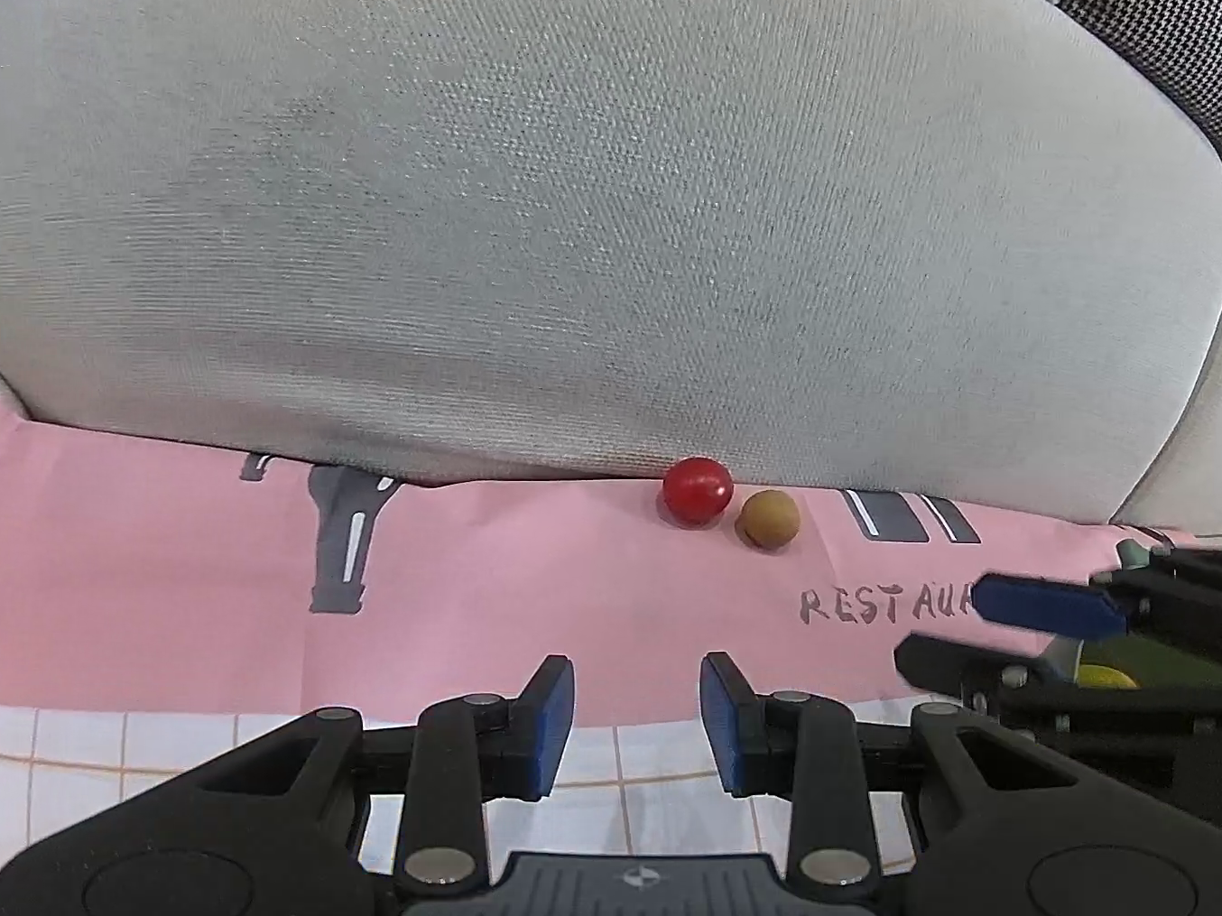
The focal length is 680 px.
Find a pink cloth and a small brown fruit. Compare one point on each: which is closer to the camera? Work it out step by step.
Pink cloth: pixel (186, 594), depth ≈ 21.1 cm
Small brown fruit: pixel (768, 519), depth ≈ 31.0 cm
Depths: 21.1 < 31.0
Closer to the camera: pink cloth
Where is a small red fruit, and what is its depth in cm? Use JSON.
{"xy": [698, 490], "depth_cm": 30.6}
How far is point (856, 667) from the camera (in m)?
0.279
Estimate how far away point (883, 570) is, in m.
0.321
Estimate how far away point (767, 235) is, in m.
0.270
